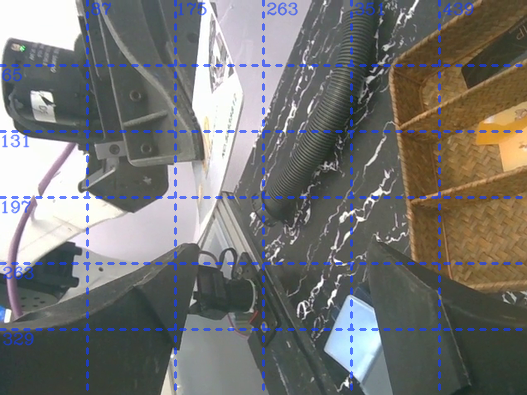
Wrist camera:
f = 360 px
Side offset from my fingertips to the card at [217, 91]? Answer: left: 2.2 cm
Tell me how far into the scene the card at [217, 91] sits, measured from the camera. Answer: 12.7 cm
